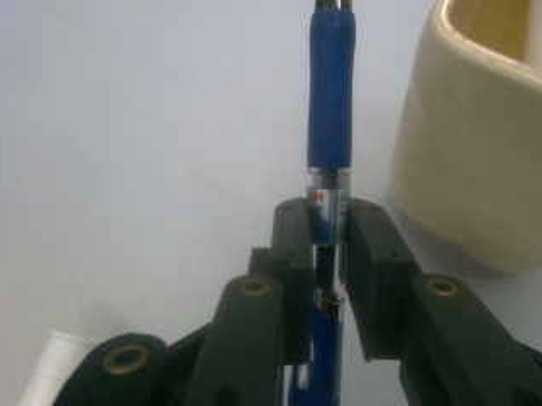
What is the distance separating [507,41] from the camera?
144mm

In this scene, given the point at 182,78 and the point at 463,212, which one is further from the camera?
the point at 182,78

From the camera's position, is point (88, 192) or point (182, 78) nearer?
point (88, 192)

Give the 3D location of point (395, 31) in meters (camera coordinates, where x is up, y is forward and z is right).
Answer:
(0.118, 0.247, 0.086)

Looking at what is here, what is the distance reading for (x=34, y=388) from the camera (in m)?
0.163

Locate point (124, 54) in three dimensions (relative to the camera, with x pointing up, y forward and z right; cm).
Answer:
(11.1, 28.1, -10.9)

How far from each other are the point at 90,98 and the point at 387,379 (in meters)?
0.258

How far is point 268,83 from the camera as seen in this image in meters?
0.245

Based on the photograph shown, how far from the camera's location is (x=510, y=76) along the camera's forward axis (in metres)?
0.087

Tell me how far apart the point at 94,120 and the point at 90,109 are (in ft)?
0.040

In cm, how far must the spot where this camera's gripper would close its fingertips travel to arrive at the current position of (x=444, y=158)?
5.2

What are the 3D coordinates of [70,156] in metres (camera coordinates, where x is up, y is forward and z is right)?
(0.031, 0.248, -0.131)

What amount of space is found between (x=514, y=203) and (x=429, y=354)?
0.275 ft

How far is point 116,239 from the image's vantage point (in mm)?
215

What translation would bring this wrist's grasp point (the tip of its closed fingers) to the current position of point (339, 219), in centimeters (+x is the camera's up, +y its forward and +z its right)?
(0.3, -2.1, 0.2)

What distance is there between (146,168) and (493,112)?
193 mm

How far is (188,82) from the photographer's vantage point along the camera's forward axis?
0.258 meters

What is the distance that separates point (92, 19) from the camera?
30.5 cm

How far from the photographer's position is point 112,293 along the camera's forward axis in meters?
0.202

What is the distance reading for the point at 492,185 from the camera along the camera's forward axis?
11.8 centimetres

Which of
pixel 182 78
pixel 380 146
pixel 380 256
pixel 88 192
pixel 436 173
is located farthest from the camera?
pixel 182 78

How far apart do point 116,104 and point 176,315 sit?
156 millimetres

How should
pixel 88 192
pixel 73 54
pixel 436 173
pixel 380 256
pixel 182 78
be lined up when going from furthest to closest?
pixel 73 54 > pixel 182 78 > pixel 88 192 > pixel 436 173 > pixel 380 256

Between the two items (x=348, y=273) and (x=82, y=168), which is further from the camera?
(x=82, y=168)

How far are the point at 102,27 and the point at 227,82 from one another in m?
0.127

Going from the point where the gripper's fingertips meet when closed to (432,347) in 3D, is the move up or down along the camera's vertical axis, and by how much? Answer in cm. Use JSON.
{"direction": "down", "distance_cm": 1.7}

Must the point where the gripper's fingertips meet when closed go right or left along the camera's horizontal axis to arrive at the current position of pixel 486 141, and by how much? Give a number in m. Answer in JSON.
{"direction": "right", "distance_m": 0.049}
